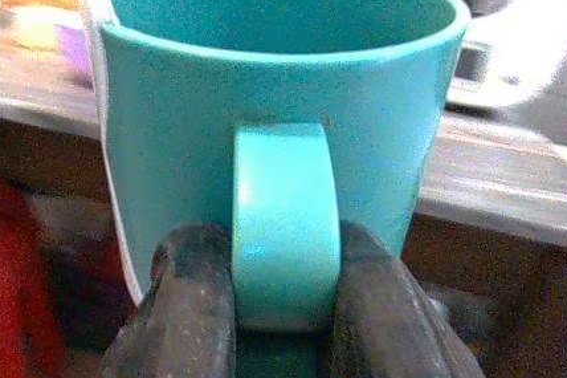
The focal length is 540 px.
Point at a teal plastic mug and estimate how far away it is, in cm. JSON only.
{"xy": [277, 89], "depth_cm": 8.2}
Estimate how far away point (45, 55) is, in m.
0.741
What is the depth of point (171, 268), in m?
0.076
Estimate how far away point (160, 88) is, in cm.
8.8
